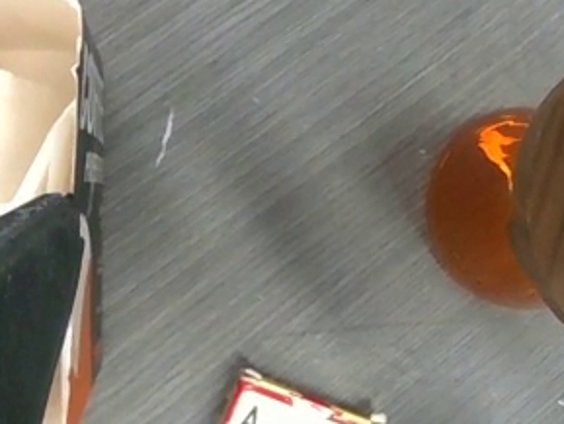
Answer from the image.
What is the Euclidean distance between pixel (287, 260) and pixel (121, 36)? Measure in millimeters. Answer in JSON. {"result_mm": 121}
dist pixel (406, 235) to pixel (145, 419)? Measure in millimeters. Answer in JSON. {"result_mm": 136}
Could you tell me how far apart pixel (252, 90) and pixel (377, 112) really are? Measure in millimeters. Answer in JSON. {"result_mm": 57}
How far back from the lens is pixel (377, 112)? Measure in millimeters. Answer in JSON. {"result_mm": 377}
